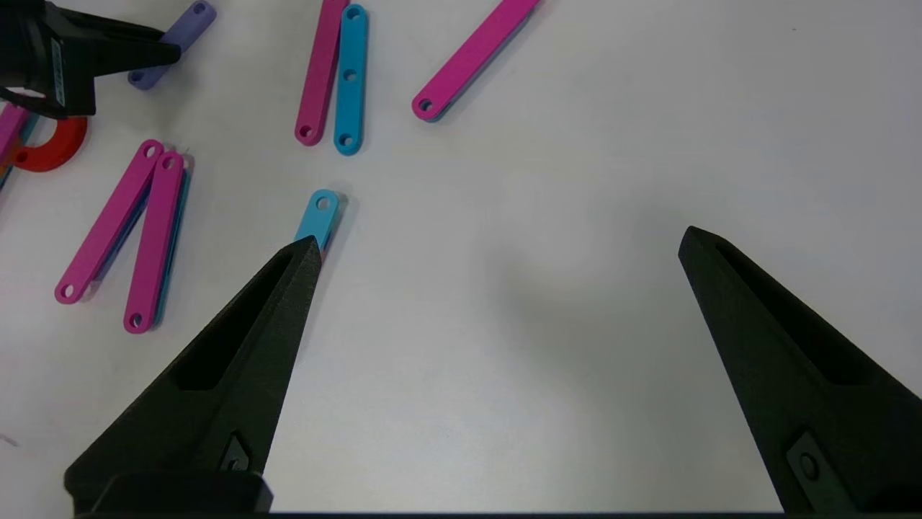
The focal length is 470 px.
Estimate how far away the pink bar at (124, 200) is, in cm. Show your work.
Actual size ≈ 12.8 cm
Edge pixels: (63, 302), (159, 143)
Apparent size = sqrt((159 - 63)^2 + (302 - 143)^2) = 186 px
Distance from the camera = focal length * actual size / apparent size = 470 * 12.8 / 186 = 32.3 cm
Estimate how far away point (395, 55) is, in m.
0.340
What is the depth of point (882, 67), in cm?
29.0
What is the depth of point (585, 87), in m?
0.314
